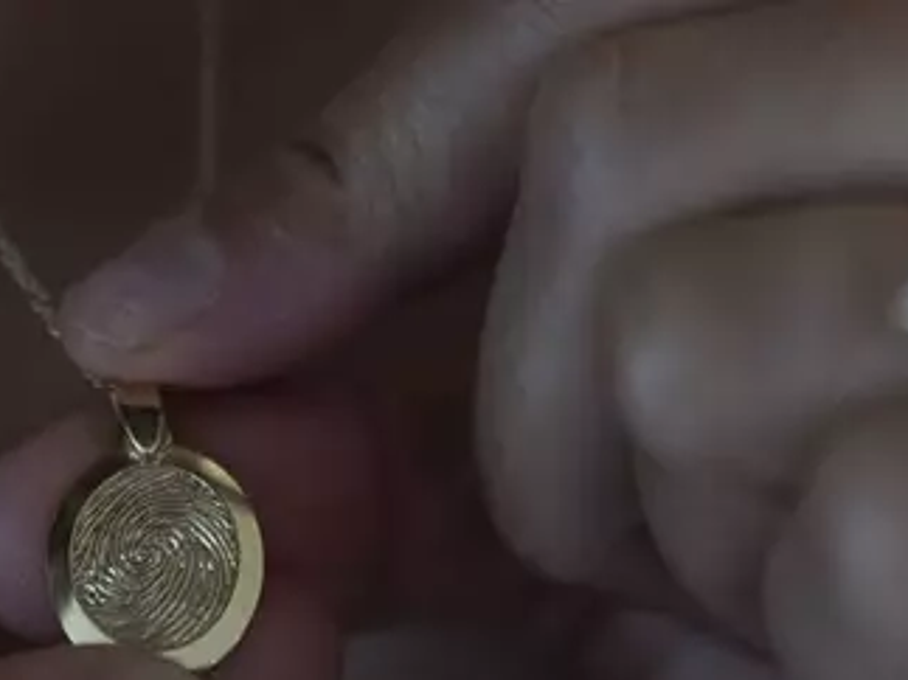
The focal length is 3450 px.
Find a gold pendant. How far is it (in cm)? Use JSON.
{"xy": [158, 549], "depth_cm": 25.6}
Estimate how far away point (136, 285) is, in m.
0.25
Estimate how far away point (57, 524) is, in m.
0.26
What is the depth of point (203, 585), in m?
0.25
